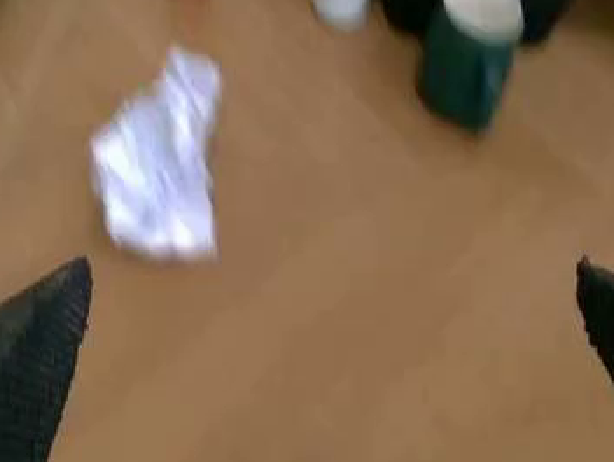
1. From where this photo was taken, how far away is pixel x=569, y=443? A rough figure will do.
46 cm
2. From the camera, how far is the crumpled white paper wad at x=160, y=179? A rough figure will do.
48 cm
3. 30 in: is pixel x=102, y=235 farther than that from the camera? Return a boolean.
false
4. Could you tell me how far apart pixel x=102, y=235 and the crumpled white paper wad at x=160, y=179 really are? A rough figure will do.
7 cm
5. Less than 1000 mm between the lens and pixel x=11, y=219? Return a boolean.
true
